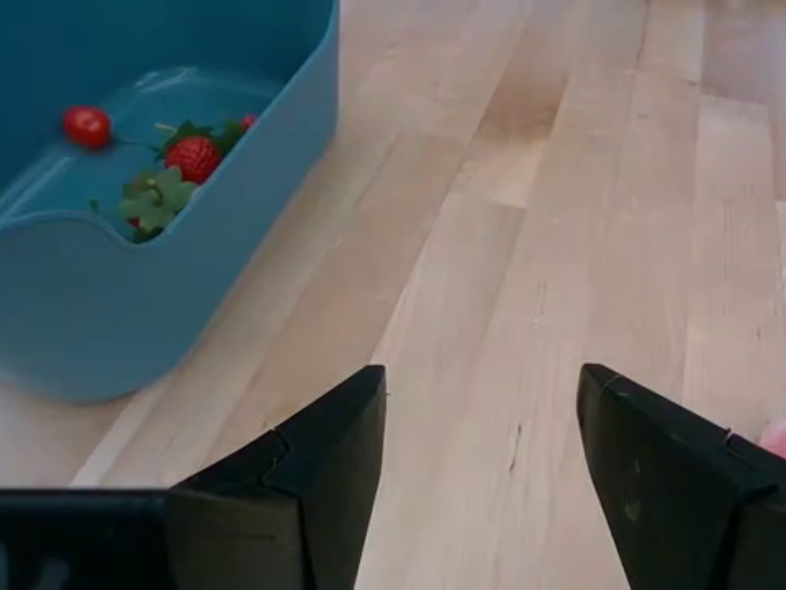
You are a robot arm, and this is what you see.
Let me know if the red cherry at column 87, row 122 or the red strawberry at column 192, row 154 is nearer to the fingertips.
Answer:
the red strawberry
